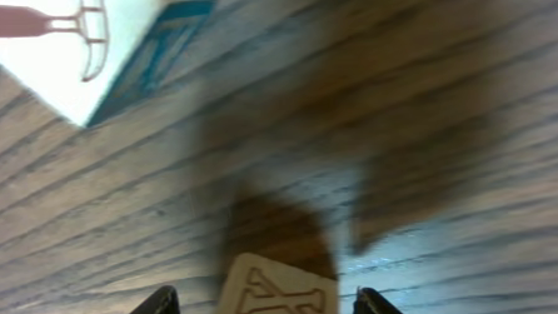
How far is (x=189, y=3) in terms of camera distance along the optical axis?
0.237 feet

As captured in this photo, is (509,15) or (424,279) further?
(424,279)

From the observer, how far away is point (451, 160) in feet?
0.310

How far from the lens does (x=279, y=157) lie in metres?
0.100

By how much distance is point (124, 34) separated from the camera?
6.4cm

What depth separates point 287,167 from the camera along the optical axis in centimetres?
10.1

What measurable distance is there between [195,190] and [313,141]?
34 mm

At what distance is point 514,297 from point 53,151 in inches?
5.07

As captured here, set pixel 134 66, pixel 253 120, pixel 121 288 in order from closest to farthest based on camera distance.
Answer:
pixel 134 66, pixel 253 120, pixel 121 288

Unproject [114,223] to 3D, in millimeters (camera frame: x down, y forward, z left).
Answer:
(19, 116, 48)

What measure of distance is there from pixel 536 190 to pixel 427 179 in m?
0.024

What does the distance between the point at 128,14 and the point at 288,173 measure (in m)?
0.054

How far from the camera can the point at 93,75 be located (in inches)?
2.64

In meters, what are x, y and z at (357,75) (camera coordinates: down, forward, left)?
(-0.018, 0.090, -0.017)

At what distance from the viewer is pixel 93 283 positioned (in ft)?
0.413

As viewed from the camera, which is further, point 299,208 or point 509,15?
point 299,208

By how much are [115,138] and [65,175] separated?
21mm

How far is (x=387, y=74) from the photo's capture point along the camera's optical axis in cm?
8.9

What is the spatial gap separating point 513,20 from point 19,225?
0.141 metres

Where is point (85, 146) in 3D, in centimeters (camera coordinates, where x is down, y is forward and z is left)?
(-0.3, 10.7, 5.2)

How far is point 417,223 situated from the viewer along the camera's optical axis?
0.334 ft

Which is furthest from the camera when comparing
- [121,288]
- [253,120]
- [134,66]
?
[121,288]

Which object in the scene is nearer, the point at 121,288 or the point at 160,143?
the point at 160,143
